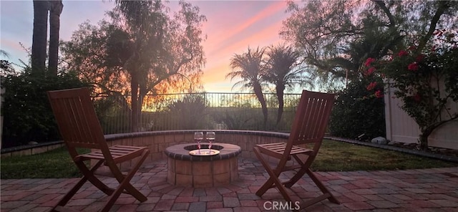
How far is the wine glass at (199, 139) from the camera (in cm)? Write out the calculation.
Edge pixels: (198, 131), (198, 153)
Real size ≈ 28.7 cm
Size in the image = 153 - 131 = 22 px
Focal length ≈ 220 px
Distance = focal length × real size / size in the image = 220 × 28.7 / 22 = 287.0 cm
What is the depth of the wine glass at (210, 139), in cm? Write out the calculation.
Edge pixels: (210, 131), (210, 153)
Real size ≈ 28.9 cm
Size in the image = 153 - 131 = 22 px
Distance = focal length × real size / size in the image = 220 × 28.9 / 22 = 289.0 cm
